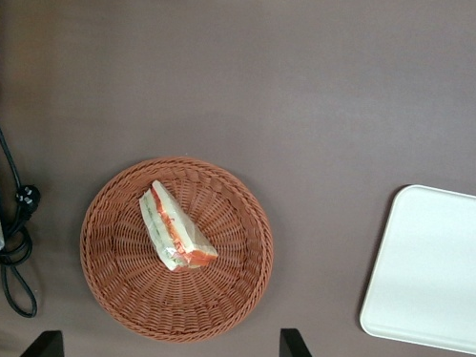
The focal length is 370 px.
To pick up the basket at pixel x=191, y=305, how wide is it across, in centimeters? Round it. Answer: I'd say 29 centimeters.
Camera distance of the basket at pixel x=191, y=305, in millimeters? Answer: Around 626 millimeters.
